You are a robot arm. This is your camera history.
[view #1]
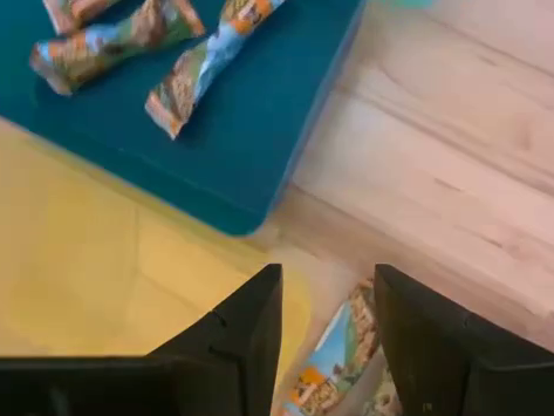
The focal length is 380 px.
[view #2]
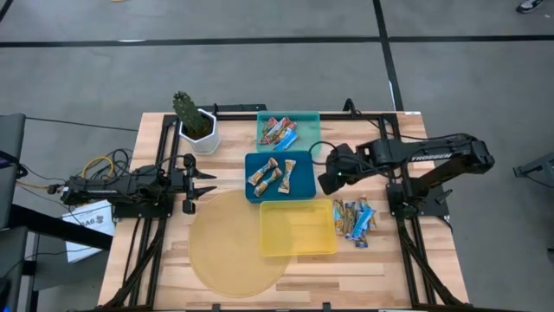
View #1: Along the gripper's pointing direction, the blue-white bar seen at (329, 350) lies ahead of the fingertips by 131 mm.
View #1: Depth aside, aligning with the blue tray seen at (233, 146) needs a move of 57 mm left and 0 mm up.
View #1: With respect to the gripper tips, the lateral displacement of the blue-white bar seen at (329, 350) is 16 mm right.
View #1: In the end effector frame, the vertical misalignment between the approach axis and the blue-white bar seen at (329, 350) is 138 mm down.
